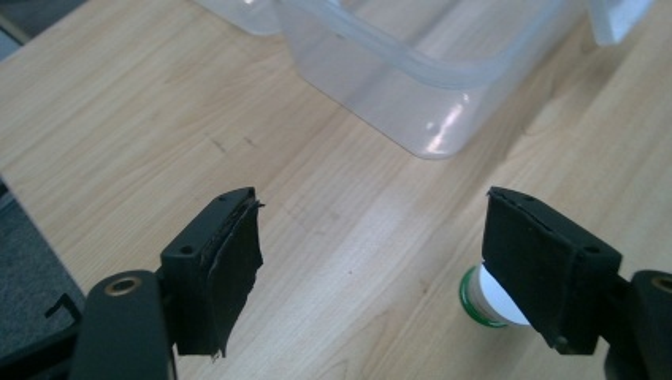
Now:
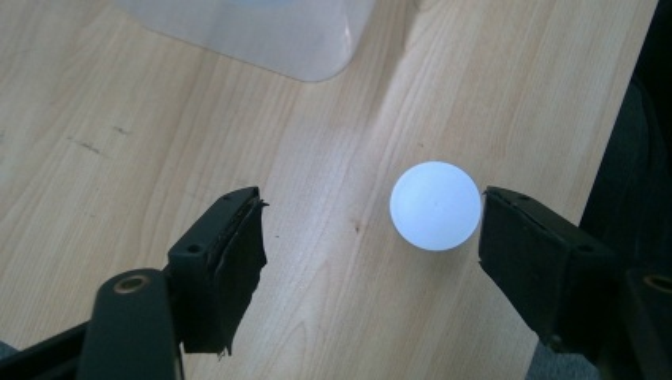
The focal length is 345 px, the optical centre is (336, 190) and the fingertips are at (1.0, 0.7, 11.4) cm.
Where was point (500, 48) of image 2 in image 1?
[589, 182]
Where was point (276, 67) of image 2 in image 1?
[394, 136]
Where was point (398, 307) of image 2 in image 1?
[443, 378]
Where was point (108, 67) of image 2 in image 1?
[260, 94]
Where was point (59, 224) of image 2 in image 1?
[166, 195]
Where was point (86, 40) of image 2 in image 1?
[251, 71]
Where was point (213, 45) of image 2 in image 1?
[349, 104]
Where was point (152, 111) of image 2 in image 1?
[281, 136]
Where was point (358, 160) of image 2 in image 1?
[443, 232]
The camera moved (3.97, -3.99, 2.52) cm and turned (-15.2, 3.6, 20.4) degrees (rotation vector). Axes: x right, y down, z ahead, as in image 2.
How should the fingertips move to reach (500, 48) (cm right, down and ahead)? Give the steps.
Match in image 1: (589, 182)
Lens distortion: small
With the camera's turn undone = (589, 182) rotated by (15.2, -3.6, -20.4) degrees = (540, 3)
Shift in y = 3 − 48 = -45 px
Pixels from centre = 3 − 190 = -187 px
Depth = (focal length × move down − pixels from centre × move ahead) ÷ shift = (345 × (-3.99) − (-187) × 2.52) ÷ (-45) = (-1376.55 − (-471.24)) ÷ (-45) = -905.31 ÷ (-45) = 20.1 cm
Right of the camera = (x − centre x) × depth ÷ focal length = (500 − 336) × 20.1 ÷ 345 = 9.6 cm
Down from the camera = (y − centre y) × depth ÷ focal length = (48 − 190) × 20.1 ÷ 345 = -8.3 cm
From the fingertips = (right, down, depth) − fingertips = (9.6, -8.3, 20.1) − (1.0, 0.7, 11.4) = (8.6, -9.0, 8.7) cm
Between the fingers? no
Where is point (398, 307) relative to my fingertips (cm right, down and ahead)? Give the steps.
Match in image 1: (443, 378)
Lens distortion: small
With the camera's turn undone = (443, 378) rotated by (15.2, -3.6, -20.4) degrees = (449, 233)
Shift in y = 233 − 307 = -74 px
Pixels from centre = 233 − 190 = 43 px
Depth = (focal length × move down − pixels from centre × move ahead) ÷ shift = (345 × (-3.99) − 43 × 2.52) ÷ (-74) = (-1376.55 − 108.36) ÷ (-74) = -1484.91 ÷ (-74) = 20.1 cm
Right of the camera = (x − centre x) × depth ÷ focal length = (398 − 336) × 20.1 ÷ 345 = 3.6 cm
Down from the camera = (y − centre y) × depth ÷ focal length = (307 − 190) × 20.1 ÷ 345 = 6.8 cm
From the fingertips = (right, down, depth) − fingertips = (3.6, 6.8, 20.1) − (1.0, 0.7, 11.4) = (2.6, 6.1, 8.7) cm
Between the fingers? no
